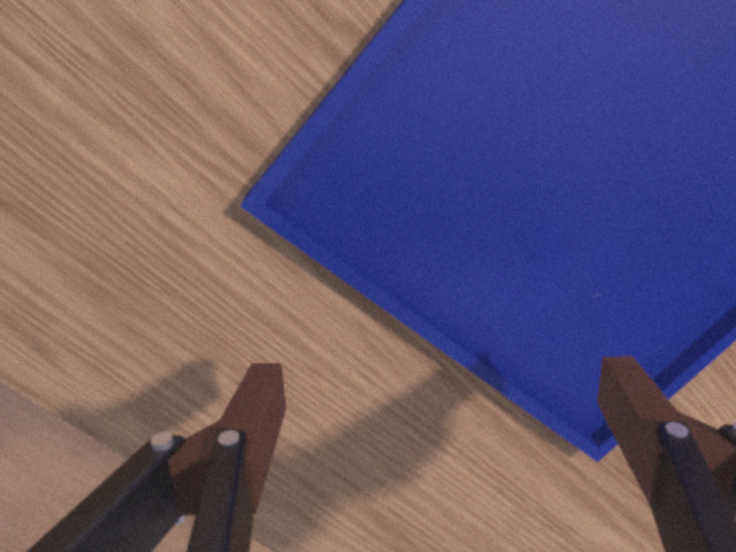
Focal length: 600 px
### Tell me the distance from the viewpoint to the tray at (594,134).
181mm or so.

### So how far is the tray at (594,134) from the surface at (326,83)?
About 85mm, straight-line.

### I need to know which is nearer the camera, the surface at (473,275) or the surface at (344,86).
the surface at (344,86)

